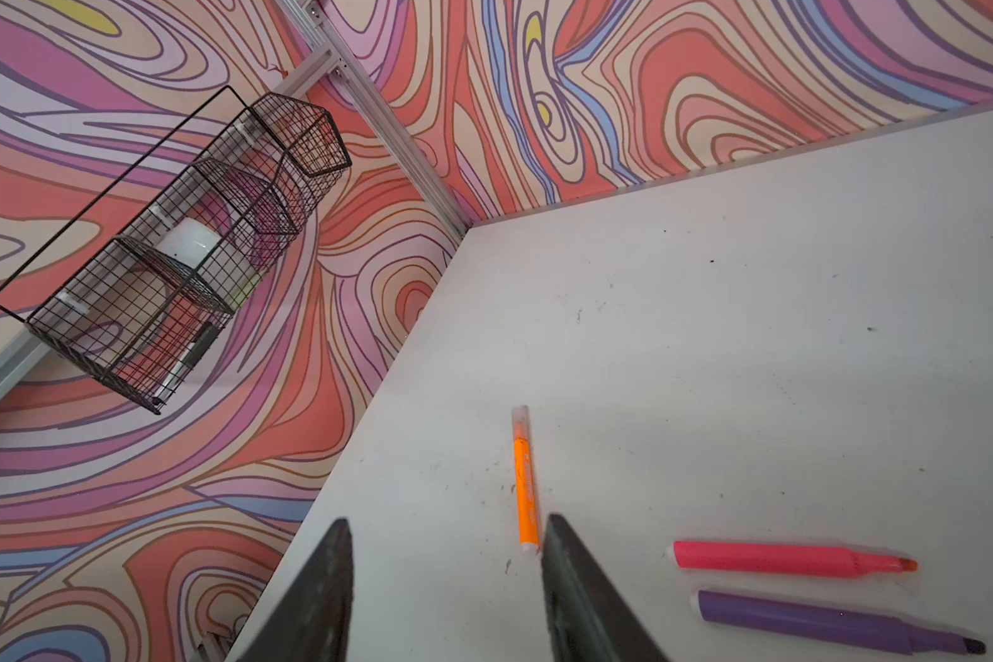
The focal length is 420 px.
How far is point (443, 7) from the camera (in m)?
0.58
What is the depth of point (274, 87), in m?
0.65
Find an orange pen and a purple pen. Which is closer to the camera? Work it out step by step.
Orange pen: at (525, 486), depth ~ 39.2 cm
Purple pen: at (881, 633), depth ~ 21.7 cm
Depths: 21.7 < 39.2
Closer: purple pen
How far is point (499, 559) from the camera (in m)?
0.38
